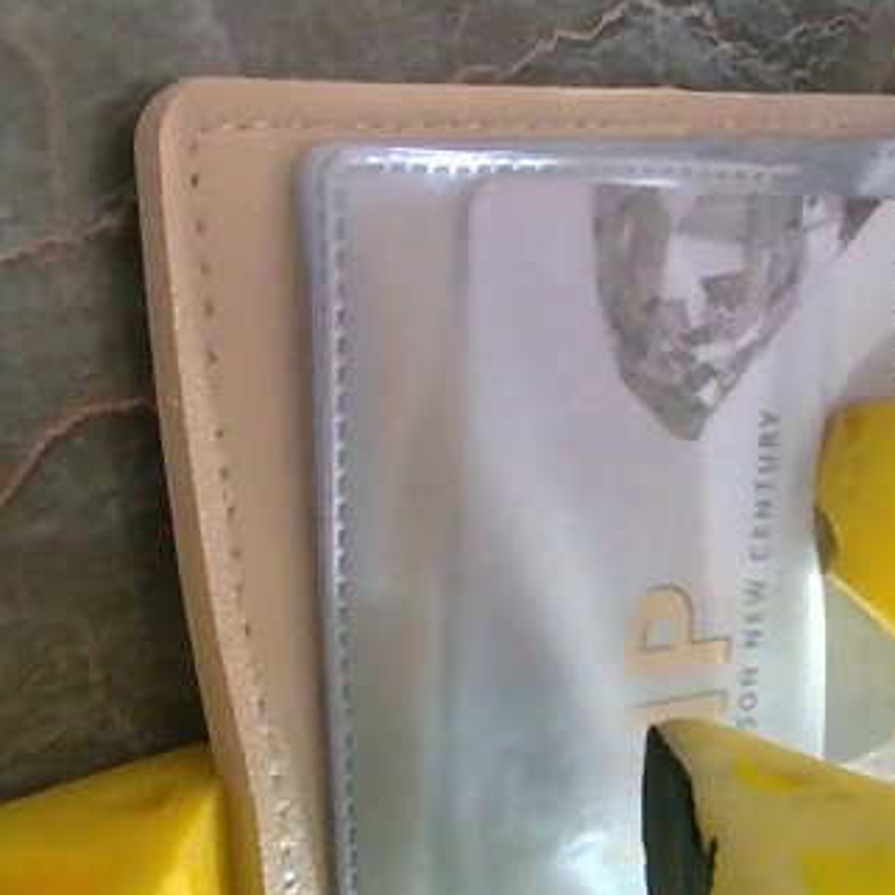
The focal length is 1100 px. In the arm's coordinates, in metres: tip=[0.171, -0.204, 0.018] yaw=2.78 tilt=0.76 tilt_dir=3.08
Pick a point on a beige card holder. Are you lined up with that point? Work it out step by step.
Beige card holder: pixel (218, 143)
Where the gripper would land if lowered vertically: (442, 779)
Offset right in the image ≈ -0.013 m
Offset up in the image ≈ 0.054 m
Image right, in the arm's axes = (cos(yaw), sin(yaw)) = (cos(2.78), sin(2.78)) = (-0.935, 0.354)
Image up, in the arm's axes = (-sin(yaw), cos(yaw)) = (-0.354, -0.935)
Move = offset right · image right + offset up · image up = -0.013 · (-0.935, 0.354) + 0.054 · (-0.354, -0.935) = (-0.007, -0.055) m
New position = tip + move = (0.171, -0.204) + (-0.007, -0.055) = (0.164, -0.259) m
Length of the move = √((-0.007)² + (-0.055)²) = 0.055 m
Lined up (within 0.02 m)? 0.055 ≥ 0.02, so no
